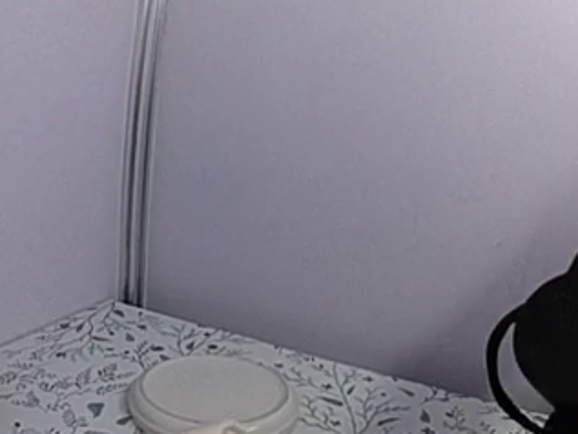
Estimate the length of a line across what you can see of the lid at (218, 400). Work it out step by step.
True size ~ 17.6 cm
Opposite edges: (128, 396), (295, 405)
Apparent size = sqrt((295 - 128)**2 + (405 - 396)**2) = 167 px
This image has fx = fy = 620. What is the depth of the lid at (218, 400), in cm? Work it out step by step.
Distance = focal length * true size / apparent size = 620 * 17.6 / 167 = 65.3 cm
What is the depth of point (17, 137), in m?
0.67
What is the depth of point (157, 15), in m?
0.82
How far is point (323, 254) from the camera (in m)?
0.85
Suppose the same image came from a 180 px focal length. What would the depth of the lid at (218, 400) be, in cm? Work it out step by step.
Distance = focal length * true size / apparent size = 180 * 17.6 / 167 = 19.0 cm
